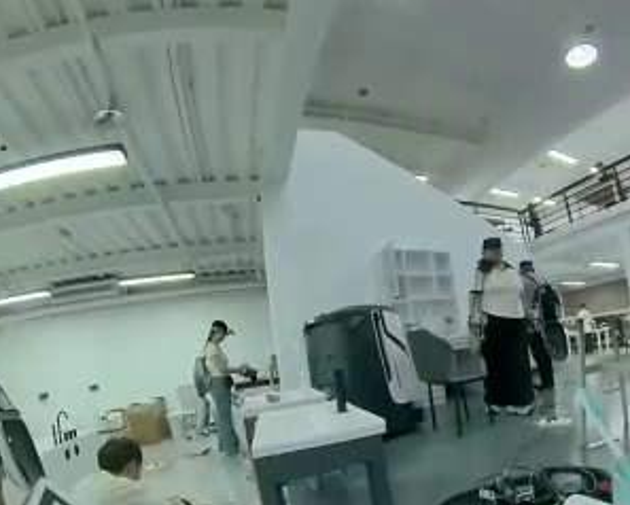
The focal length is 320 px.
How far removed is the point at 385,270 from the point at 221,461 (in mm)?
2714

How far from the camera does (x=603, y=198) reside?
4.37 metres

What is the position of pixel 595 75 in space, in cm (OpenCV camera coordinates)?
(424.5, -330.7, 400.1)

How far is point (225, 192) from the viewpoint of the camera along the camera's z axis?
3124mm

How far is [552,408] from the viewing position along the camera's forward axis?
73.13 inches

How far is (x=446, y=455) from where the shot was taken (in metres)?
1.48

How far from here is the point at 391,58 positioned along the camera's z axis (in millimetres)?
4734

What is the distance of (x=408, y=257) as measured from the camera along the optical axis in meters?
3.55

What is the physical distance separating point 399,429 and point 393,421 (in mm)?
92

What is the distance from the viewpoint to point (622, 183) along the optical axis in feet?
13.23

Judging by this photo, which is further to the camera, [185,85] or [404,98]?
[404,98]

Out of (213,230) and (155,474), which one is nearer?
(155,474)

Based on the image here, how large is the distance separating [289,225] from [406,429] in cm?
191.4

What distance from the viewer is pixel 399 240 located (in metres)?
3.62

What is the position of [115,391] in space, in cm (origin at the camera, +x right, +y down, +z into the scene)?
(-303.8, 182.2, 428.8)

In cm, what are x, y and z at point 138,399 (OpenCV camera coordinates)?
(-269.0, 197.1, 430.7)

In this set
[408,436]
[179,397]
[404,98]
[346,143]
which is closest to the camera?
[408,436]

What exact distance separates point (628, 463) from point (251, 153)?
9.824ft

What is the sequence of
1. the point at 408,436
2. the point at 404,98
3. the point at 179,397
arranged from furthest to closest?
the point at 404,98, the point at 179,397, the point at 408,436

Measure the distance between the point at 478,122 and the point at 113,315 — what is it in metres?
7.18

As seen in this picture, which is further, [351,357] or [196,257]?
[196,257]

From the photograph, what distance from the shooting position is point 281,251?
2.76 meters

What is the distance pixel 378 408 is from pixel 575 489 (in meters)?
1.50
